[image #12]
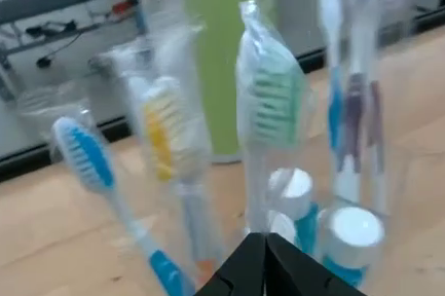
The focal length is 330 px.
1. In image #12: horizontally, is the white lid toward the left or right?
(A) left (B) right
B
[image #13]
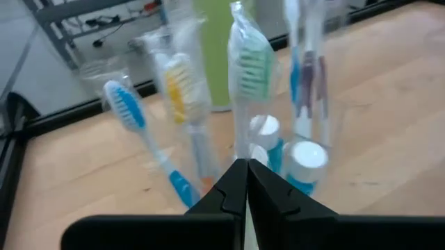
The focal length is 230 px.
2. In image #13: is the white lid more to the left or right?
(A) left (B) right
B
